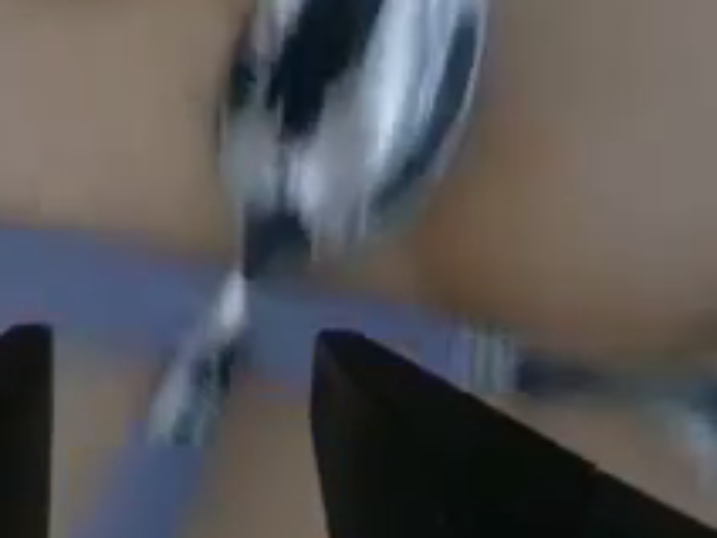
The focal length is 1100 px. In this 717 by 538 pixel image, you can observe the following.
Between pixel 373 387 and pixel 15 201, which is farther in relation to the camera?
pixel 15 201

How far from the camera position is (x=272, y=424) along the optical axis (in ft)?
0.537

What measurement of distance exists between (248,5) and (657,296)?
0.226 feet

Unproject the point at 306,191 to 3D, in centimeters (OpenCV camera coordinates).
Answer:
(-0.7, -1.0, 14.8)

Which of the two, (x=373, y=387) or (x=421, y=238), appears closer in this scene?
(x=373, y=387)

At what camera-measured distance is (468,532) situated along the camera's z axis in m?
0.077

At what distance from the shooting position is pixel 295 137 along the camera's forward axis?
0.479 feet

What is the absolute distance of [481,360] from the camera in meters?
0.157

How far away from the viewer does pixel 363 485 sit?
0.094m

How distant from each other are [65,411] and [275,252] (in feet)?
0.138

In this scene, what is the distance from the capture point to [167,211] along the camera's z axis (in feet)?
0.528

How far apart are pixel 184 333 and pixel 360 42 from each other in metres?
0.048

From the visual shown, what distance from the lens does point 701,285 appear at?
16.1 centimetres

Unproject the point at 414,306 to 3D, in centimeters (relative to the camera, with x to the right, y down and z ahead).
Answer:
(0.7, 0.5, 16.1)

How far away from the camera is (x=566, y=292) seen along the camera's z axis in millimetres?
162

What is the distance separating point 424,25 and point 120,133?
1.89 inches

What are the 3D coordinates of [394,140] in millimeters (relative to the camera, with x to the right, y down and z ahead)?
(4, -17, 145)

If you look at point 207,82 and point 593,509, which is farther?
point 207,82

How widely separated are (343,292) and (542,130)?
35 mm

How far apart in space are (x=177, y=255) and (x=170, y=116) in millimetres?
21

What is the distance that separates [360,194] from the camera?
0.147 metres
